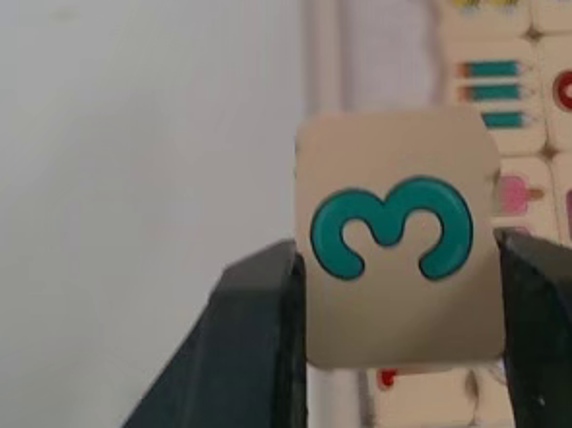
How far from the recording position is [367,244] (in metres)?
0.098

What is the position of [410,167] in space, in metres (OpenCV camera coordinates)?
(0.016, -0.006, 0.099)

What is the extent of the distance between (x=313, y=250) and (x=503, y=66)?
0.458 feet

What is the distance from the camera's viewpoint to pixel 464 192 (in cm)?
9.8

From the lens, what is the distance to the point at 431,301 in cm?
9.7

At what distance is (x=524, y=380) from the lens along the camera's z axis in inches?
3.50

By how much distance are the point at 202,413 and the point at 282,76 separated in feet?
0.548

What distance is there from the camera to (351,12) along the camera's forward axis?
22.5cm

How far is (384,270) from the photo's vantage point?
98 millimetres

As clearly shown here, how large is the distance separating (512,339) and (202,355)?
0.132 ft

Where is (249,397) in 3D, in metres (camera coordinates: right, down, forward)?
(-0.003, 0.016, 0.068)

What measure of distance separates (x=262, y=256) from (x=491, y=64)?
0.145 meters

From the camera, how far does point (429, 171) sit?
0.099 m

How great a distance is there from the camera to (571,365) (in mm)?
72

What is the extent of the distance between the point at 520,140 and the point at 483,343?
128 mm

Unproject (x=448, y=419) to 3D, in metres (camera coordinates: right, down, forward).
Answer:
(0.042, 0.053, 0.198)

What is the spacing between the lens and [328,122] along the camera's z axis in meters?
0.102
